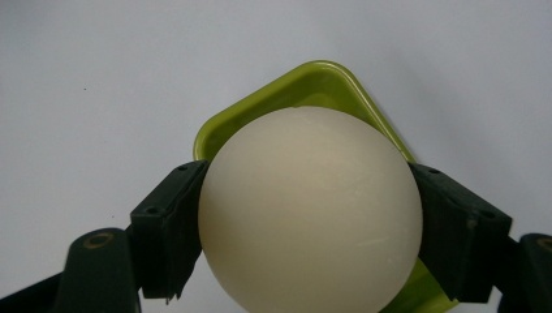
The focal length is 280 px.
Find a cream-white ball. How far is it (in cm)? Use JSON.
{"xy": [311, 206], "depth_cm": 7.1}
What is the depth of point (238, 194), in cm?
7.5
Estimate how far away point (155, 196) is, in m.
0.072
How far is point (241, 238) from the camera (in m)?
0.073
